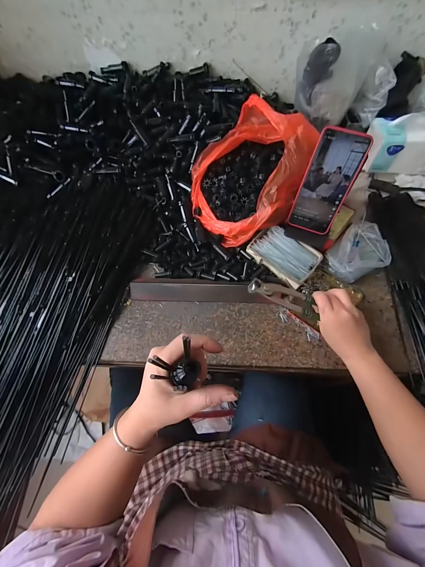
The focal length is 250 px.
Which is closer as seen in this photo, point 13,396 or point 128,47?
point 13,396

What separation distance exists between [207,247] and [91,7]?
0.549m

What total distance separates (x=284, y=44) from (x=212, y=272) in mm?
532

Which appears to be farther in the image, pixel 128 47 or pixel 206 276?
pixel 128 47

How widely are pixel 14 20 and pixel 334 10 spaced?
67.7 centimetres

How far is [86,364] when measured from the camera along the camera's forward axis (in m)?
0.433

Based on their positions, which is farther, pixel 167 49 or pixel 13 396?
pixel 167 49

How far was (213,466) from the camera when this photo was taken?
1.360ft

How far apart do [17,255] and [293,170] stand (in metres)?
0.556

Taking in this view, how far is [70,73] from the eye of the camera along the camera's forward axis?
0.593m

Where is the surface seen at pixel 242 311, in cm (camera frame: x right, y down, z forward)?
(5.6, 5.2, 46.7)

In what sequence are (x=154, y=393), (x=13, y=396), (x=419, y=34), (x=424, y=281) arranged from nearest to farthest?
(x=154, y=393) → (x=13, y=396) → (x=424, y=281) → (x=419, y=34)

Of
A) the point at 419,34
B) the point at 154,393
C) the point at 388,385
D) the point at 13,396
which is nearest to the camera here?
the point at 154,393

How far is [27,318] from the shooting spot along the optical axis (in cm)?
43.5

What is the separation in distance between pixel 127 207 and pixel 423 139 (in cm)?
61.9

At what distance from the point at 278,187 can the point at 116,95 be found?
0.461m

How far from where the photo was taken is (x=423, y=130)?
484 millimetres

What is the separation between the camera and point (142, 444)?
0.269 metres

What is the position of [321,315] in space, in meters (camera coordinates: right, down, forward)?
(0.173, 0.050, 0.390)

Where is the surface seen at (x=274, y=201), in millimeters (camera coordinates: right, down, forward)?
(111, -147, 437)

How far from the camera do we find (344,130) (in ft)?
1.238

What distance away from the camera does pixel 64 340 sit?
428 mm

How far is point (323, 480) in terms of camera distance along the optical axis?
0.473 m
